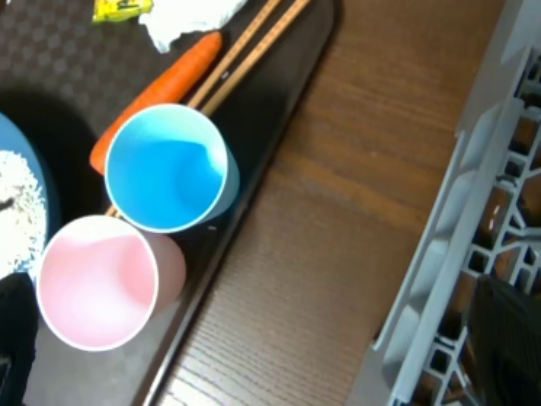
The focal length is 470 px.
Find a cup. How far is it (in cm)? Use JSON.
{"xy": [112, 268], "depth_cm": 29.5}
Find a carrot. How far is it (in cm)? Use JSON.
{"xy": [173, 83], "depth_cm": 35.6}
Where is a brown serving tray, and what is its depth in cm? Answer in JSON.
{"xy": [57, 69], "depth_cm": 40.2}
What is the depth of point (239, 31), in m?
0.376
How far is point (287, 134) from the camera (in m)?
0.358
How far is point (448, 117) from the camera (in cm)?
33.9
